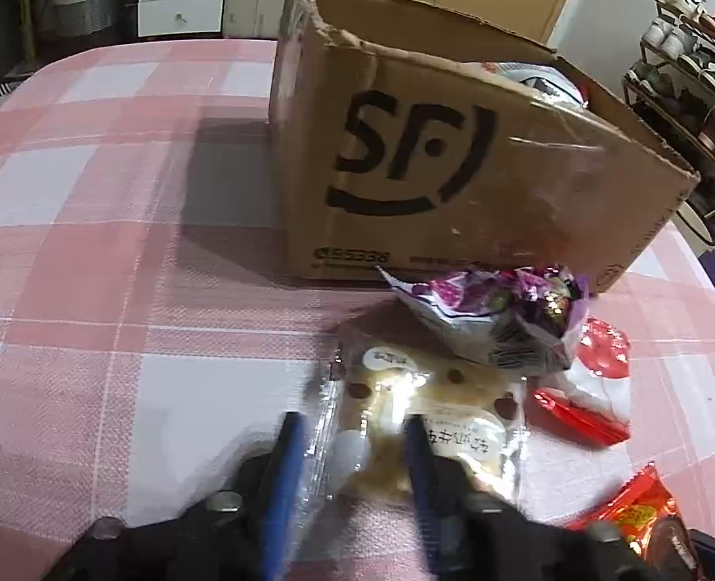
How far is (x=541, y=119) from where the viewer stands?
147 millimetres

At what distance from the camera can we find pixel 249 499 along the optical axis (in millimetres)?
78

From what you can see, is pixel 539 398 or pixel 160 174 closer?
pixel 539 398

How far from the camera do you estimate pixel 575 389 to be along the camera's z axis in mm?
183

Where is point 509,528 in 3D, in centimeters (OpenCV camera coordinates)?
(3.1, 4.7, 6.7)

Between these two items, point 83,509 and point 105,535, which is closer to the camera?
point 105,535

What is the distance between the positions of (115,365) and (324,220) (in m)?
0.120

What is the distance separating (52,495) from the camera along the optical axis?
0.393 ft

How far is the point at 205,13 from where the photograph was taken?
1593mm

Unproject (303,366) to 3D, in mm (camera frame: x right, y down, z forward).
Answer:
(-26, 36, 188)

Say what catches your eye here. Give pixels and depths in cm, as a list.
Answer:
- bread packet (459,411): 16.3 cm

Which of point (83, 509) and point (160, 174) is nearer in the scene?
point (83, 509)

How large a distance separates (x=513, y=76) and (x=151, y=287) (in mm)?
256

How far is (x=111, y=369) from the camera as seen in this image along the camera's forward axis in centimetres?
16.3

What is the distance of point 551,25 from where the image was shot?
2.480m

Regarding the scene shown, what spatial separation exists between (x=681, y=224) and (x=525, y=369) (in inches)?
57.89

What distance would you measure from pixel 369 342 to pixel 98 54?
55.4 cm

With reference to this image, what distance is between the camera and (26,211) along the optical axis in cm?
21.4
